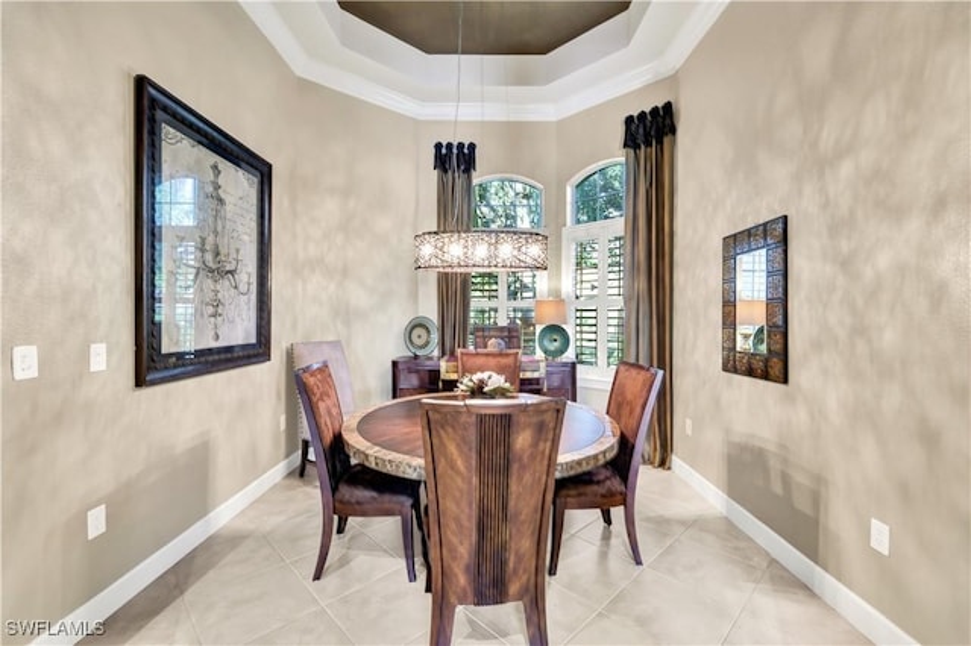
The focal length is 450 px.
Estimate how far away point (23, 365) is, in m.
1.562
